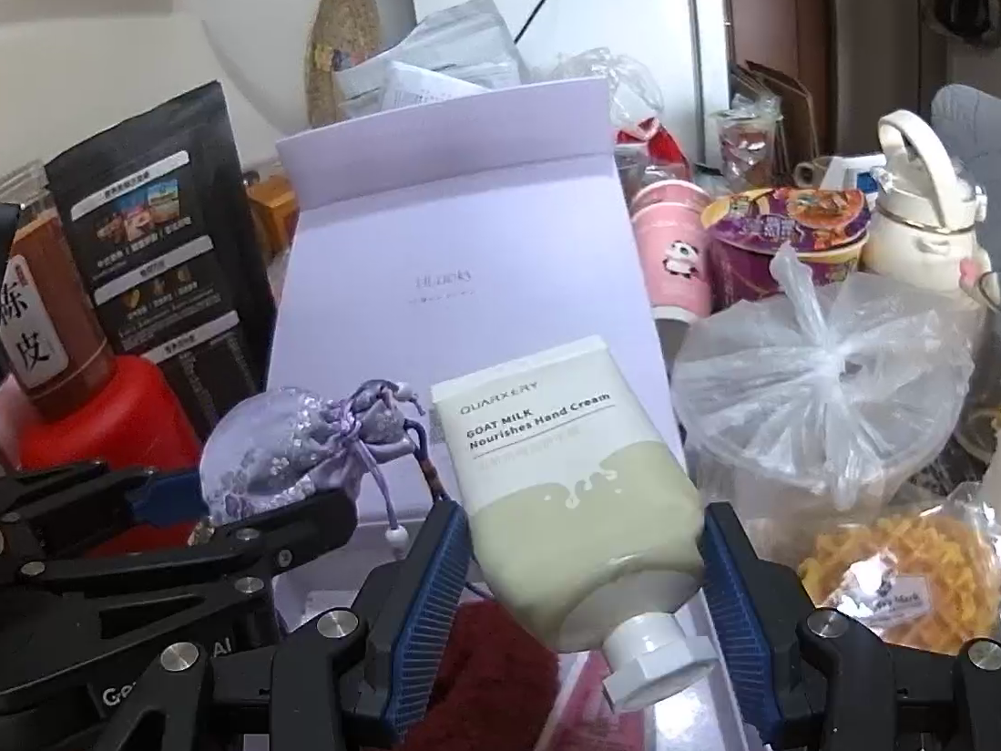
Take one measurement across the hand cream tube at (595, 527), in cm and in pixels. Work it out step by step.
Real size ≈ 4.7 cm
Opposite edges: (480, 564), (697, 496)
Apparent size = sqrt((697 - 480)^2 + (564 - 496)^2) = 227 px
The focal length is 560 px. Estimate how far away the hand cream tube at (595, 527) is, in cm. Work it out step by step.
Distance from the camera = focal length * real size / apparent size = 560 * 4.7 / 227 = 11.6 cm
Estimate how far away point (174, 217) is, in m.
0.255
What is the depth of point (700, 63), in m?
0.804
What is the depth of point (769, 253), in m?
0.359
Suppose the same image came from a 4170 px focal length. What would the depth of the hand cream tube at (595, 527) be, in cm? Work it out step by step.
Distance from the camera = focal length * real size / apparent size = 4170 * 4.7 / 227 = 86.3 cm
